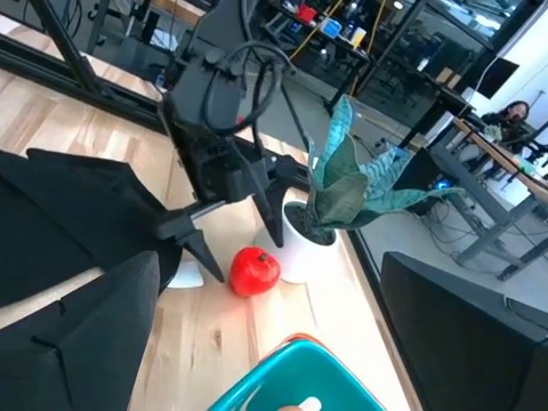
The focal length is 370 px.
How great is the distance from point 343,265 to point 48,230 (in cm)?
43.8

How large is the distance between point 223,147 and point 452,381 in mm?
317

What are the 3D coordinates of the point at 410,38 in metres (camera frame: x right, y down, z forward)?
(1.629, -2.009, 4.567)

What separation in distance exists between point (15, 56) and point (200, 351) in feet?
1.70

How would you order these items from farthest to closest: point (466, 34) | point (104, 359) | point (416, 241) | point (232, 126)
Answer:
point (466, 34) → point (416, 241) → point (232, 126) → point (104, 359)

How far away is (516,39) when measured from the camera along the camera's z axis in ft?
13.42

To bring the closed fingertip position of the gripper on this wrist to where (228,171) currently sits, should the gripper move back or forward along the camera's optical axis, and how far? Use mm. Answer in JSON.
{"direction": "forward", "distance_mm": 254}

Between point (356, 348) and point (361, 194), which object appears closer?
point (361, 194)

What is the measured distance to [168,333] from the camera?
354 mm

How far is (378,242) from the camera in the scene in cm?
267.9

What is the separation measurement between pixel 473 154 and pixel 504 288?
1288 mm

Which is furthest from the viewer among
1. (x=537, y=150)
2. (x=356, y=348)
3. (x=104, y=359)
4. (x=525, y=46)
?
(x=525, y=46)

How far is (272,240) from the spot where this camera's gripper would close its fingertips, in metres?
0.39

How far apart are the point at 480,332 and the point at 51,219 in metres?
0.38

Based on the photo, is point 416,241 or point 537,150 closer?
point 416,241

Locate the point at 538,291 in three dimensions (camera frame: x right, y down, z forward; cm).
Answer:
(236.6, 77.5, 350.9)

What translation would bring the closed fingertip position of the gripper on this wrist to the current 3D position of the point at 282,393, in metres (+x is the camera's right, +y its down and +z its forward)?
(0.005, 0.146, 0.216)

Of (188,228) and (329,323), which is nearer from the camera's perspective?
(188,228)

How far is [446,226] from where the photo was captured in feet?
11.91

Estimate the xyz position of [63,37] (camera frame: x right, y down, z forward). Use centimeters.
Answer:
(-30.4, -24.3, 51.0)

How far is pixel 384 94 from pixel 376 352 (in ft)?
15.90

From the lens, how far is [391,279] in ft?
0.35

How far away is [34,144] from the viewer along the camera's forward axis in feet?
1.45

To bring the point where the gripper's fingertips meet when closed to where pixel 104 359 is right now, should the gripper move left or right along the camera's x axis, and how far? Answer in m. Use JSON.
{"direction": "left", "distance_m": 0.034}

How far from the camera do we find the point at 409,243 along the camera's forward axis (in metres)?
2.95

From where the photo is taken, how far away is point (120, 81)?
668mm

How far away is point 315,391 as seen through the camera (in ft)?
1.08
